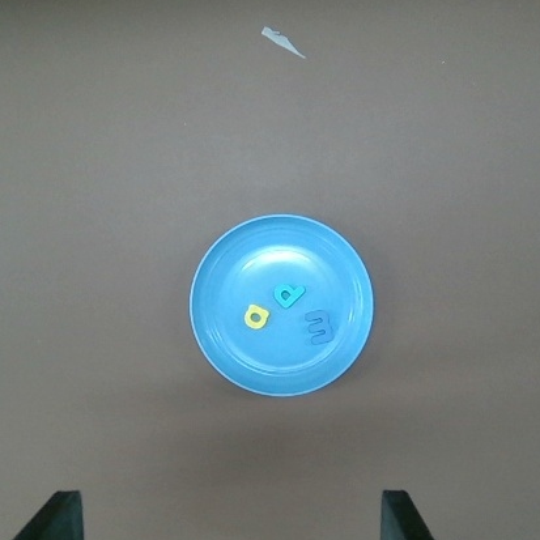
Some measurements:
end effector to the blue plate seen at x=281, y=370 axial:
40.1 centimetres.
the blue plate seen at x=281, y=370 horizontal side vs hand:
Right.
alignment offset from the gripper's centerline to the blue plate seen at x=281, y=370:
Right 2.8 centimetres; down 4.0 centimetres.
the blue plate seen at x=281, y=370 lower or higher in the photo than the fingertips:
Higher.
